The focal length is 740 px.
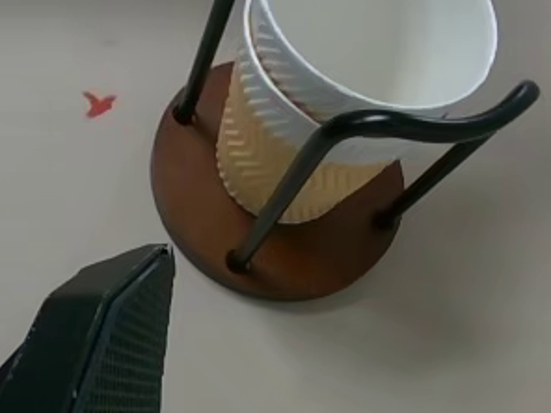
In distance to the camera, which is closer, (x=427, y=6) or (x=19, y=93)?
(x=427, y=6)

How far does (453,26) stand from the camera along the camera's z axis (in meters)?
0.227

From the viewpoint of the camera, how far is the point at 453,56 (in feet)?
0.742

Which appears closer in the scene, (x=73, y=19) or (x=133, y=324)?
(x=133, y=324)

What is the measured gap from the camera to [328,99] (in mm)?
193

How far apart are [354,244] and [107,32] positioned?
13.5 cm

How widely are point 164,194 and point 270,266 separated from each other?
1.89 inches

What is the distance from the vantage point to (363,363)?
28.2cm

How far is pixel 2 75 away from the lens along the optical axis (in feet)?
0.935

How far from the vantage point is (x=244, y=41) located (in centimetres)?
21.4

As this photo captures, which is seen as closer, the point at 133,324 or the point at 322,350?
the point at 133,324

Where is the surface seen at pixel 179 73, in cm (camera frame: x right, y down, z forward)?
(-4.0, -5.6, 30.9)

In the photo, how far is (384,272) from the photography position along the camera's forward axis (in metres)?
0.300

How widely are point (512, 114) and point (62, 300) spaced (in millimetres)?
143

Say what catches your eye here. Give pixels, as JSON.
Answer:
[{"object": "nested cups", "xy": [349, 79]}]

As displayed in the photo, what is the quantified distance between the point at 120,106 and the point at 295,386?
0.421 feet

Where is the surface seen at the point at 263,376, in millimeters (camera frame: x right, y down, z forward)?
(-4, 62, 270)

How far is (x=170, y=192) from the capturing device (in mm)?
277
